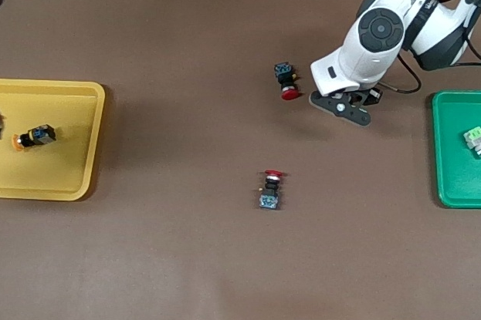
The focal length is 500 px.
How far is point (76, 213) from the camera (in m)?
1.050
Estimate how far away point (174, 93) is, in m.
1.141
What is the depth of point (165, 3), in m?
1.225
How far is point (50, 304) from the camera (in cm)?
98.9
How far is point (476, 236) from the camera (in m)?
1.020
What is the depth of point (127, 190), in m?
1.063
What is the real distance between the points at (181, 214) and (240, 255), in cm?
15.1
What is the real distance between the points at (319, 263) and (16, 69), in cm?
81.8
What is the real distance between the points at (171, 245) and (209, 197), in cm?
12.2
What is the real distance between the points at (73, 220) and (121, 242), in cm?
11.4
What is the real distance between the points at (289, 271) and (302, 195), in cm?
15.4
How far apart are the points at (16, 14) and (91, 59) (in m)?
0.233
